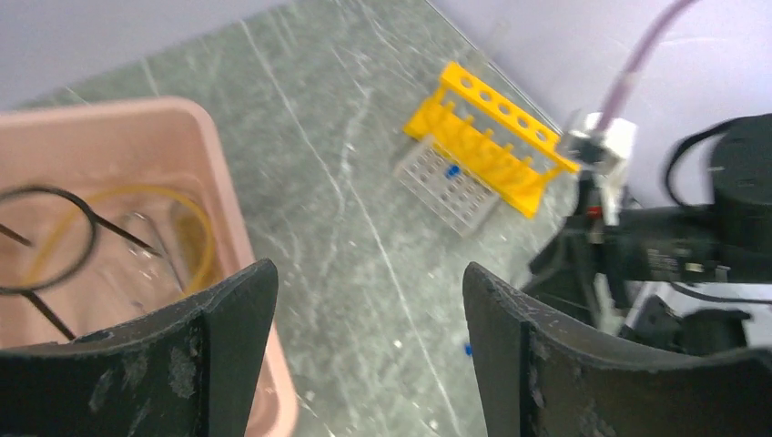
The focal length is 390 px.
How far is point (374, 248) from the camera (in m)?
0.495
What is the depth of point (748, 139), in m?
0.208
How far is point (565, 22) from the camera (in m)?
0.635
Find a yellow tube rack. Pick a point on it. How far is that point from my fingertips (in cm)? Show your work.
Where the fingertips would meet: pixel (368, 267), depth ≈ 14.9 cm
Yellow tube rack: pixel (486, 159), depth ≈ 59.4 cm
Forward = object depth - fingertip depth = 59.4 - 14.9 = 44.5 cm
Right of the fingertips ≈ 16.0 cm
Down from the fingertips ≈ -11.0 cm
Distance = √(forward² + right² + down²) = √(44.5² + 16.0² + (-11.0)²) = 48.6 cm
